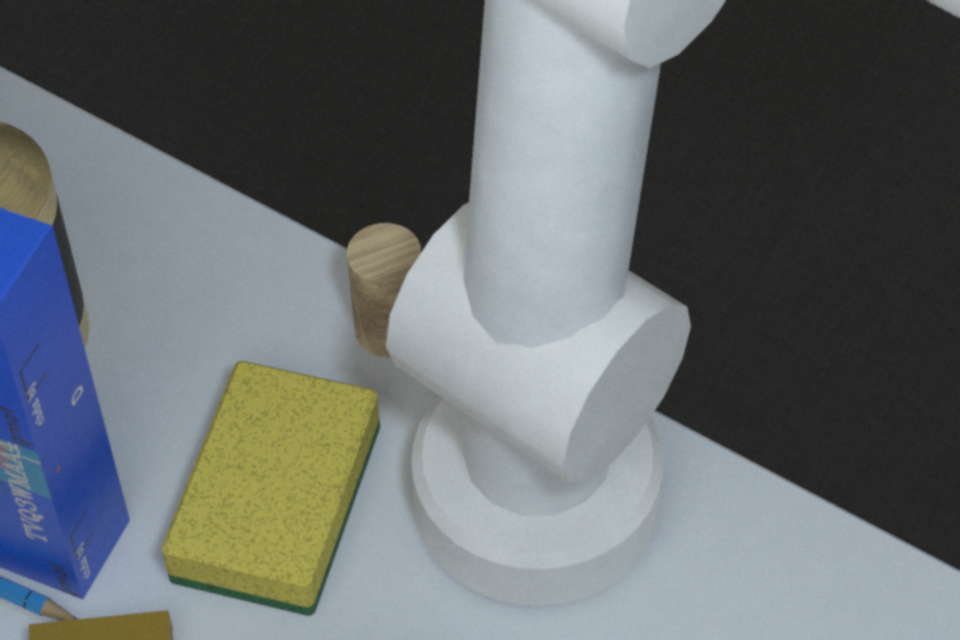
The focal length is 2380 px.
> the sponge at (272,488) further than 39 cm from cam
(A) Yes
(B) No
(A) Yes
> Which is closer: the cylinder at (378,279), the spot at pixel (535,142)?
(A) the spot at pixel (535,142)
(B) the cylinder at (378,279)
(A) the spot at pixel (535,142)
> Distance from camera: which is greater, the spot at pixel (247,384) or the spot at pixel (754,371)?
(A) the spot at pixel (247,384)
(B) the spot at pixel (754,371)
(B) the spot at pixel (754,371)
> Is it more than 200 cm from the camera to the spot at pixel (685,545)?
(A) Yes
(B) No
(B) No
